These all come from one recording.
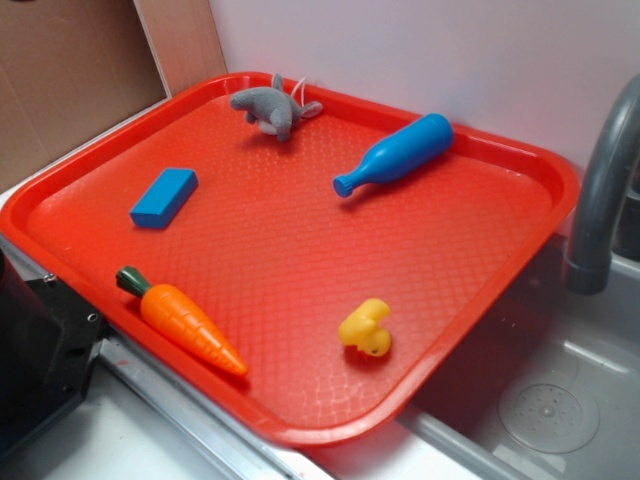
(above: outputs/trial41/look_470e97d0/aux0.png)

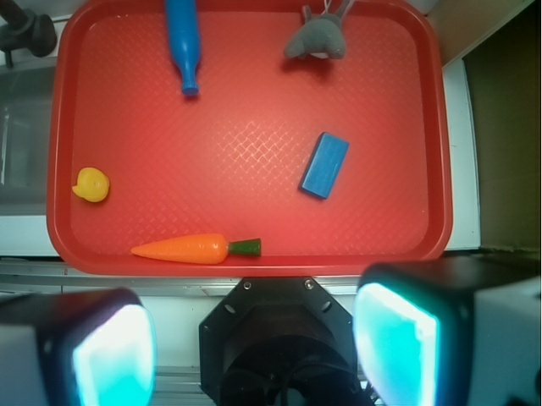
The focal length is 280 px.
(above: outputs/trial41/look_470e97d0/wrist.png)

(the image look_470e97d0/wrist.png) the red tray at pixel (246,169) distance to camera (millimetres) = 273
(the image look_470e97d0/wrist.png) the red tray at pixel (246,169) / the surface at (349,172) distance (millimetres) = 101
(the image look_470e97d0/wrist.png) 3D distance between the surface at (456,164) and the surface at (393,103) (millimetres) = 92
